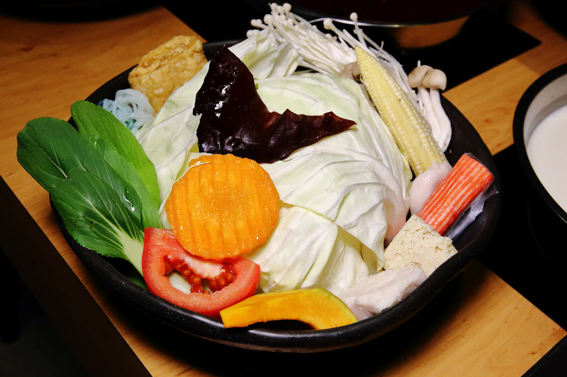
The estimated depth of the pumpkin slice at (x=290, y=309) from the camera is 27 cm.
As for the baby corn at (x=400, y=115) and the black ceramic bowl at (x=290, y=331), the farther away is the baby corn.
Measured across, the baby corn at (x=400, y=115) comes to 2 cm.
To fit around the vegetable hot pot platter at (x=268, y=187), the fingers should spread 23 cm.
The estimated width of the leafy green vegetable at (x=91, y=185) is 5 cm.
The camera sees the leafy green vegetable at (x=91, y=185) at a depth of 29 cm.
